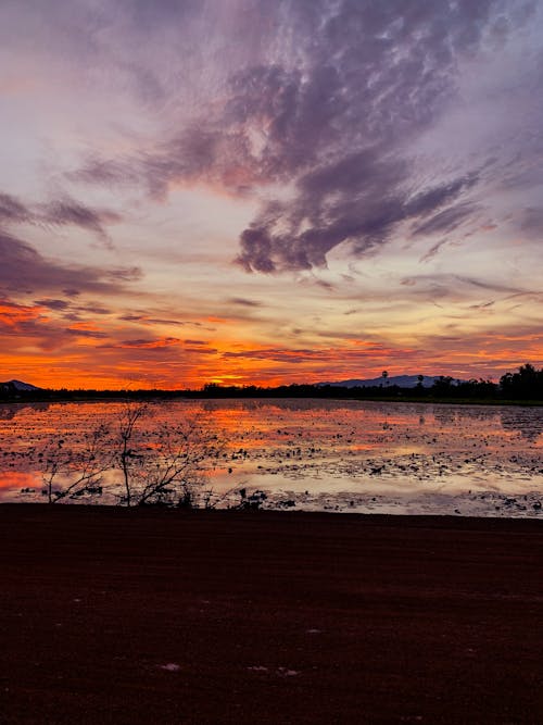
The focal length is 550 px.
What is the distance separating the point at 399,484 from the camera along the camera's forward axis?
808 inches

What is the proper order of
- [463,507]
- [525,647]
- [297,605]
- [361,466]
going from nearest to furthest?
1. [525,647]
2. [297,605]
3. [463,507]
4. [361,466]

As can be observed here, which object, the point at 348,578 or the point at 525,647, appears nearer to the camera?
the point at 525,647

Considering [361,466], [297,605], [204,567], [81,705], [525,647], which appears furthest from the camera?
[361,466]

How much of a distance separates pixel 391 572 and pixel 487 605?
67.5 inches

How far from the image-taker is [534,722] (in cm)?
427

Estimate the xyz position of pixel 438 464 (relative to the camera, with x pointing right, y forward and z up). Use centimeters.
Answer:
(783, 2577, -480)

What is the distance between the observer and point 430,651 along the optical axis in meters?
5.50

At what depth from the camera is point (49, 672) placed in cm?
498

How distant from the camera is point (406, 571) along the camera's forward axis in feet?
27.4

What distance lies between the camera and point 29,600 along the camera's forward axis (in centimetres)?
685

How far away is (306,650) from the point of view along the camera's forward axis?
550 centimetres

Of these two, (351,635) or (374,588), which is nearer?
(351,635)

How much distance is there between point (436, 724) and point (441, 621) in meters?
2.20

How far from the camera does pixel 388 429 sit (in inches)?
1880

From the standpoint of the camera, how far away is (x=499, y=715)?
436 cm

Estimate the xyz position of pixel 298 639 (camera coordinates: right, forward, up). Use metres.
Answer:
(0.28, 5.77, -2.91)

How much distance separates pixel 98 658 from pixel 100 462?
22.1 metres

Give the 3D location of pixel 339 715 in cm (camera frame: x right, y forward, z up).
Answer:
(54, 435, -280)

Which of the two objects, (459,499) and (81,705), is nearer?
(81,705)

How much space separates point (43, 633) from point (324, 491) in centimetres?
1413

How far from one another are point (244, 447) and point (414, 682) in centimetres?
2867

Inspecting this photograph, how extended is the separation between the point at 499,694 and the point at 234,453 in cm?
2561
